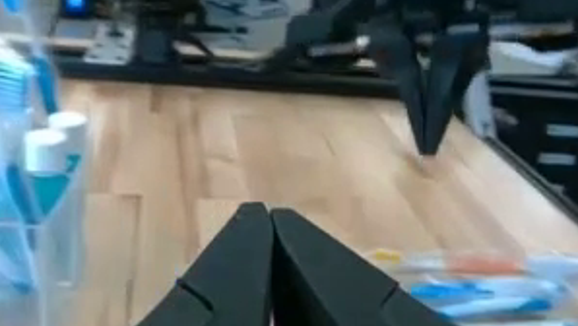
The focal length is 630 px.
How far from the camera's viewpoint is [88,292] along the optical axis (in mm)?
412

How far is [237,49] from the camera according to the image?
788mm

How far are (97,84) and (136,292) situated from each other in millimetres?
388

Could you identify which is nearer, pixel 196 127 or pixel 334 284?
pixel 334 284

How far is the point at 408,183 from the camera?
0.617 m

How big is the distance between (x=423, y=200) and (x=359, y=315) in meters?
0.529

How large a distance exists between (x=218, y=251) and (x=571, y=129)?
0.928 metres

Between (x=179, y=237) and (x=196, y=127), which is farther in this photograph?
(x=196, y=127)

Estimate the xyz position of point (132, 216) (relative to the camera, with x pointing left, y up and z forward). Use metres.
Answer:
(0.126, -0.043, 0.495)

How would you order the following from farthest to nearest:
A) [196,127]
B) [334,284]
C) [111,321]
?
[196,127] → [111,321] → [334,284]

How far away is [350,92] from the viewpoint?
2.677 ft

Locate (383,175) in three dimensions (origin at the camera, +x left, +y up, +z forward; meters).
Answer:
(-0.088, -0.011, 0.621)

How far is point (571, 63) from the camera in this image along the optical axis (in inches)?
36.31

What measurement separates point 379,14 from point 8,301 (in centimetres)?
29.3

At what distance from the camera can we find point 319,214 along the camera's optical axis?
538 mm

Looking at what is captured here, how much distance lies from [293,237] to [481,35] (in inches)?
13.92

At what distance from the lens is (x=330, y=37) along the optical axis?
763mm

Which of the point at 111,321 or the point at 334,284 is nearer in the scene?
the point at 334,284

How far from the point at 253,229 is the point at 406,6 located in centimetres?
33.2

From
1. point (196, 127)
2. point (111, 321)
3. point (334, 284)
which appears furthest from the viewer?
point (196, 127)

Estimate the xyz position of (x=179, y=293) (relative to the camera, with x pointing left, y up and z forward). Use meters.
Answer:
(0.013, -0.015, 0.073)

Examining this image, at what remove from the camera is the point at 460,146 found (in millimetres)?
713

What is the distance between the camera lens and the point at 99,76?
2.460 feet
